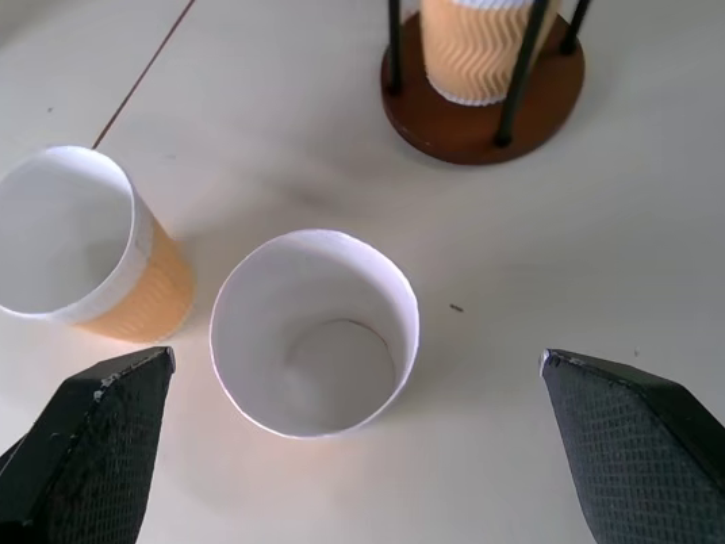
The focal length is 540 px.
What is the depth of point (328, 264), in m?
0.208
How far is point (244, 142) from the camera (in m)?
0.306
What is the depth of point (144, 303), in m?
0.239
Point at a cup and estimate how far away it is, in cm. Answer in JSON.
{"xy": [69, 246], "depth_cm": 25.3}
